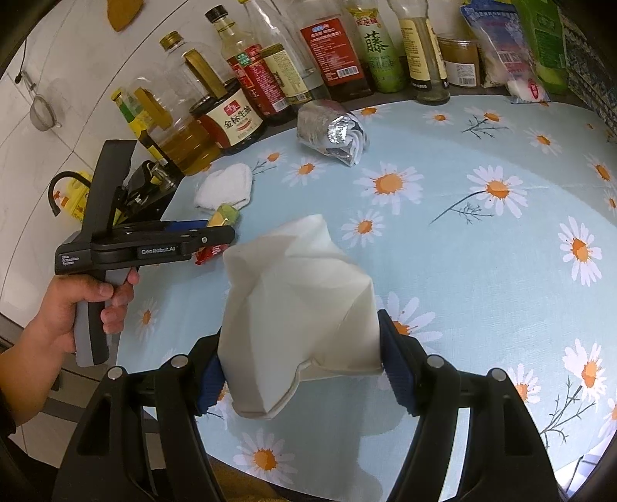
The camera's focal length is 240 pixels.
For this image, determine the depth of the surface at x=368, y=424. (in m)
Close to 0.118 metres.
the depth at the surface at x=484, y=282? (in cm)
It's roughly 12.7 centimetres from the lens.
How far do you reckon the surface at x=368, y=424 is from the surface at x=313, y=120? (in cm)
roughly 26.8 centimetres
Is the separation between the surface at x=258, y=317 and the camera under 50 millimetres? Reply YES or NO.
NO
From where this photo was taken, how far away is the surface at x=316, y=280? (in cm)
It's 8.6 centimetres away.
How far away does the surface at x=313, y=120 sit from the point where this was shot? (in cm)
Approximately 21.9 centimetres.
